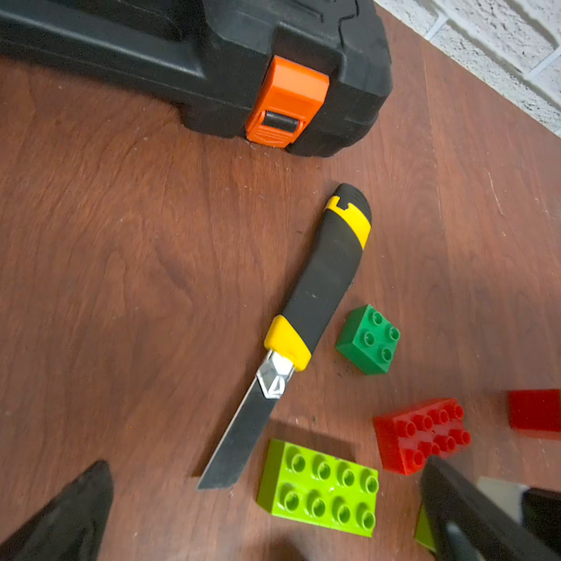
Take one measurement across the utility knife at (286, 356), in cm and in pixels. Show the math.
Real span ≈ 20.5 cm
Endpoints: (225, 488), (362, 193)
Span in pixels = √((362 - 225)² + (488 - 193)²) = 325 px
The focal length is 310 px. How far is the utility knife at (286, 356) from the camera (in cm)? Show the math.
Depth = focal length × real span / span in pixels = 310 × 20.5 / 325 = 19.6 cm
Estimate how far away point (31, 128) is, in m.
0.169
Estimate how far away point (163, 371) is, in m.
0.166
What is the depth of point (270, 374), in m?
0.180
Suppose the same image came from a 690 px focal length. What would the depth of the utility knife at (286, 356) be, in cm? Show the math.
Depth = focal length × real span / span in pixels = 690 × 20.5 / 325 = 43.5 cm
